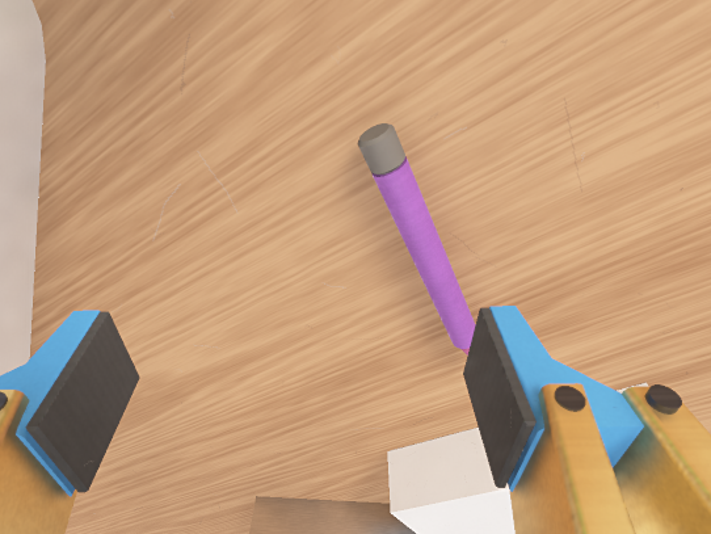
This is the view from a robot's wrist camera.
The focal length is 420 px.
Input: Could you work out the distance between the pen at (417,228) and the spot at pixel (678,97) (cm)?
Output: 7.5 cm
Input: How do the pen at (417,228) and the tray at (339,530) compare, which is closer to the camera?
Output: the pen
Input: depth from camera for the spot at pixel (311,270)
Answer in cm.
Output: 15.1 cm
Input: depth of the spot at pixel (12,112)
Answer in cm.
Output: 10.2 cm
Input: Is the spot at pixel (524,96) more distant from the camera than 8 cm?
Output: yes
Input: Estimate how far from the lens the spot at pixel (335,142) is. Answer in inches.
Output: 4.8 in
